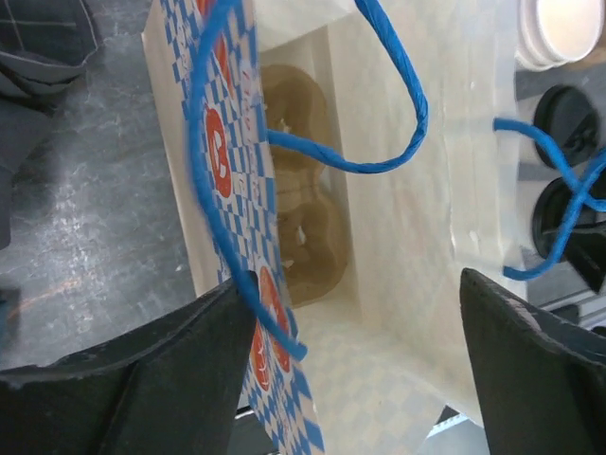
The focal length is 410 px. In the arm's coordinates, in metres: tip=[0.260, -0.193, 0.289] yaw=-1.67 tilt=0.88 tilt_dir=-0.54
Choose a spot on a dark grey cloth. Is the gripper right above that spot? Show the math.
Dark grey cloth: pixel (26, 40)
Where the gripper would land: (226, 220)
Offset right in the picture ≈ -0.140 m
Offset up in the picture ≈ 0.140 m
Picture right, in the arm's axes = (cos(yaw), sin(yaw)) = (cos(-1.67), sin(-1.67)) = (-0.099, -0.995)
Picture up, in the arm's axes = (-sin(yaw), cos(yaw)) = (0.995, -0.099)
Move = offset right × picture right + offset up × picture up = -0.140 × (-0.099, -0.995) + 0.140 × (0.995, -0.099) = (0.153, 0.125) m
Goal = tip + move = (0.260, -0.193) + (0.153, 0.125) = (0.413, -0.068) m
Distance to move = √(0.153² + 0.125²) = 0.198 m
Lined up (within 0.02 m)? 0.198 ≥ 0.02, so no
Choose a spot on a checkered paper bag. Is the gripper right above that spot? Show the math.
Checkered paper bag: pixel (354, 400)
Where the gripper would land: (226, 220)
Offset right in the picture ≈ 0.031 m
Offset up in the picture ≈ -0.085 m
Picture right, in the arm's axes = (cos(yaw), sin(yaw)) = (cos(-1.67), sin(-1.67)) = (-0.099, -0.995)
Picture up, in the arm's axes = (-sin(yaw), cos(yaw)) = (0.995, -0.099)
Move = offset right × picture right + offset up × picture up = 0.031 × (-0.099, -0.995) + (-0.085) × (0.995, -0.099) = (-0.088, -0.022) m
Goal = tip + move = (0.260, -0.193) + (-0.088, -0.022) = (0.172, -0.215) m
Distance to move = √((-0.088)² + (-0.022)²) = 0.091 m
Lined up (within 0.02 m)? 0.091 ≥ 0.02, so no
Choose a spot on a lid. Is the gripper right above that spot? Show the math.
Lid: pixel (566, 114)
Where the gripper would land: (226, 220)
Offset right in the picture ≈ 0.319 m
Offset up in the picture ≈ 0.105 m
Picture right, in the arm's axes = (cos(yaw), sin(yaw)) = (cos(-1.67), sin(-1.67)) = (-0.099, -0.995)
Picture up, in the arm's axes = (-sin(yaw), cos(yaw)) = (0.995, -0.099)
Move = offset right × picture right + offset up × picture up = 0.319 × (-0.099, -0.995) + 0.105 × (0.995, -0.099) = (0.073, -0.328) m
Goal = tip + move = (0.260, -0.193) + (0.073, -0.328) = (0.333, -0.521) m
Distance to move = √(0.073² + (-0.328)²) = 0.336 m
Lined up (within 0.02 m)? 0.336 ≥ 0.02, so no
